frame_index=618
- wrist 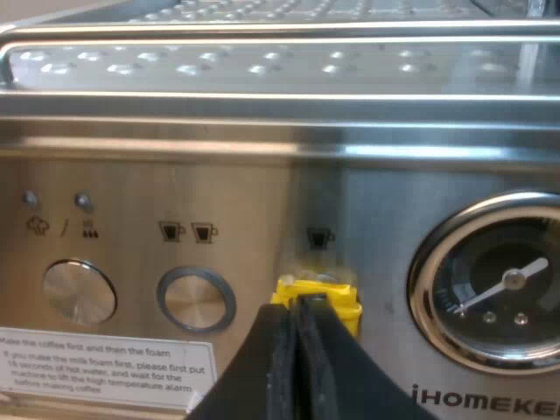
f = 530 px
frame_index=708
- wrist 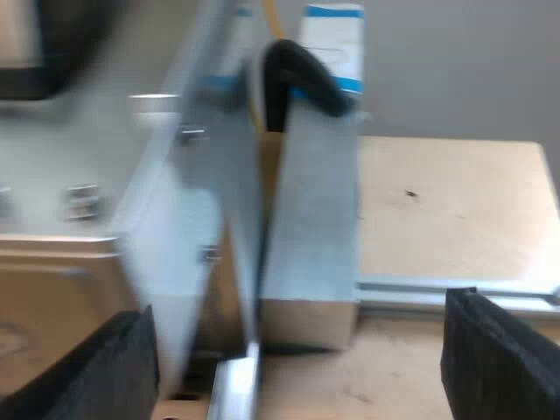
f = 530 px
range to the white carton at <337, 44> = 70 centimetres
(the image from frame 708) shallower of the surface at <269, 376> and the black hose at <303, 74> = the surface at <269, 376>
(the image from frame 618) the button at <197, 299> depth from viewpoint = 13 centimetres
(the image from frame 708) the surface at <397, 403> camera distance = 45 centimetres
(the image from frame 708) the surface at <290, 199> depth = 50 centimetres
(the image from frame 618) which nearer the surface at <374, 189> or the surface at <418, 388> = the surface at <374, 189>
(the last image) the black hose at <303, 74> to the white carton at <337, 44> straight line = 12 centimetres
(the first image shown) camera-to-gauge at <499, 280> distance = 12 centimetres
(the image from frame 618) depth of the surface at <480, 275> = 12 centimetres
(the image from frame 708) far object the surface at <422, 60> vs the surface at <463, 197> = the surface at <422, 60>
